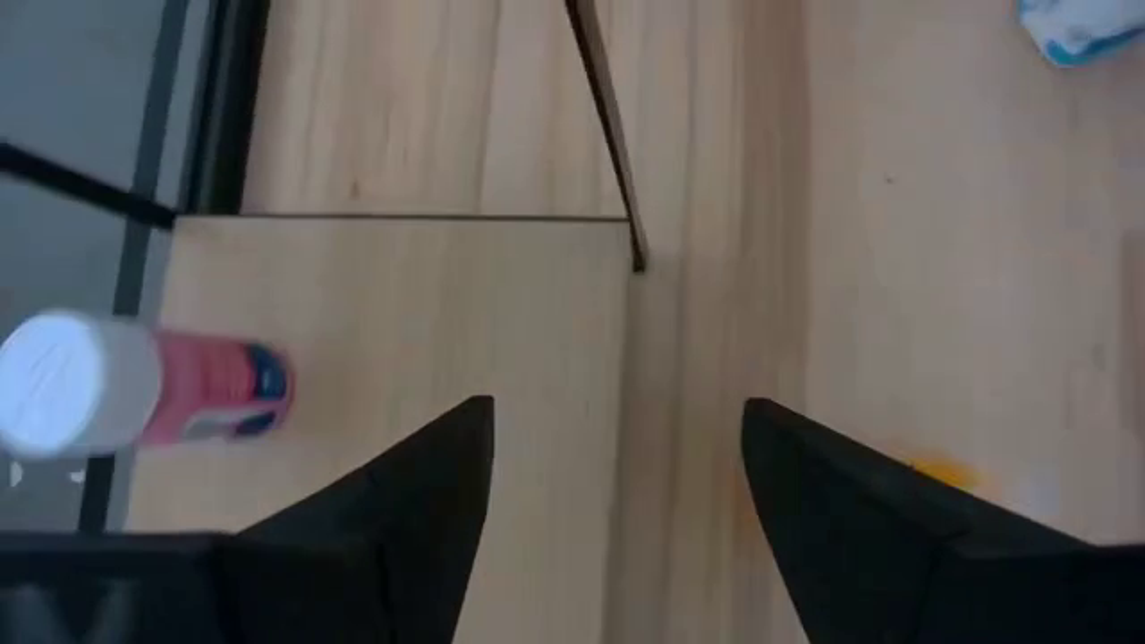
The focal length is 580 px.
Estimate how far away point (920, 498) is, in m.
0.068
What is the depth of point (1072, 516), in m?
0.207
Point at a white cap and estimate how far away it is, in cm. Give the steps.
Location: (81, 367)
Opposite edges: (80, 313), (80, 455)
Apparent size = 455 - 313 = 142 px
Real size ≈ 3.8 cm
Depth = focal length * real size / apparent size = 580 * 3.8 / 142 = 15.5 cm
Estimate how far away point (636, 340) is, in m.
0.247
